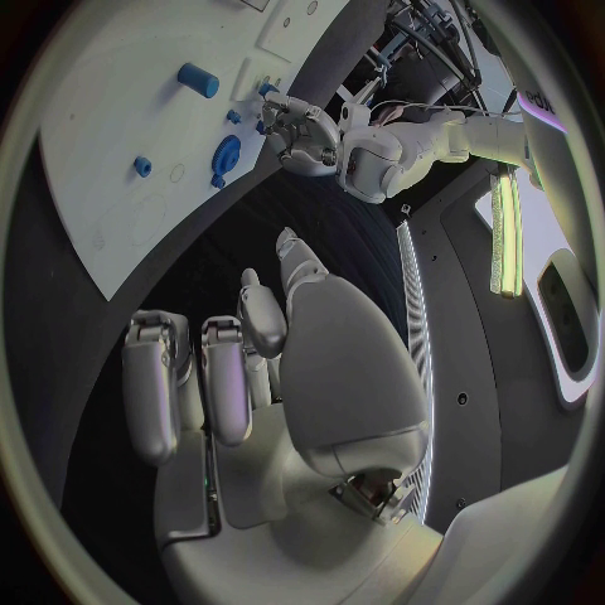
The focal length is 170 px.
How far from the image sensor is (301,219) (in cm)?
106.4

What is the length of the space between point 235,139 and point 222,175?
0.233ft

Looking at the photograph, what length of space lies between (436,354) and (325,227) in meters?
1.207

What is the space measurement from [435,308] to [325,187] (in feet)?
4.545

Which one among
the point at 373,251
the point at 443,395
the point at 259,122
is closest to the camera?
the point at 259,122

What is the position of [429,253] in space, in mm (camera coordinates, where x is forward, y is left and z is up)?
(1643, -1570, 471)

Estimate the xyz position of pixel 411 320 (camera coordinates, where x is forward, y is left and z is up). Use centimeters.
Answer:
(144.5, -111.4, -14.0)

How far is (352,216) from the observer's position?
1559 mm

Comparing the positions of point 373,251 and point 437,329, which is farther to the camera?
point 373,251

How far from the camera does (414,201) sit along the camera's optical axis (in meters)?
2.150

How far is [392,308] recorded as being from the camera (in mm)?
1427

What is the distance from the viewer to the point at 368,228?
1.695 meters

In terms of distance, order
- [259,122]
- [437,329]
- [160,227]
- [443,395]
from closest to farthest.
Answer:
[160,227] → [259,122] → [443,395] → [437,329]

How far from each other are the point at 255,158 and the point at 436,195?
3046mm

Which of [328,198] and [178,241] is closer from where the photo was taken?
[178,241]

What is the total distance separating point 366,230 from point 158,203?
5.944ft

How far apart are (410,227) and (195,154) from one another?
2.869m

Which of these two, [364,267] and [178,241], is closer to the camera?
[178,241]

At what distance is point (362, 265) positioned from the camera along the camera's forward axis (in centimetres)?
134.4

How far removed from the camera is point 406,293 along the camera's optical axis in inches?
66.08

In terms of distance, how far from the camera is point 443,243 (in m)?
1.508

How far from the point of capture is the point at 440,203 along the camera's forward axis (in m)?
1.825

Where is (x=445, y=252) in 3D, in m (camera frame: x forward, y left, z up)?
(1.427, -1.635, 0.447)
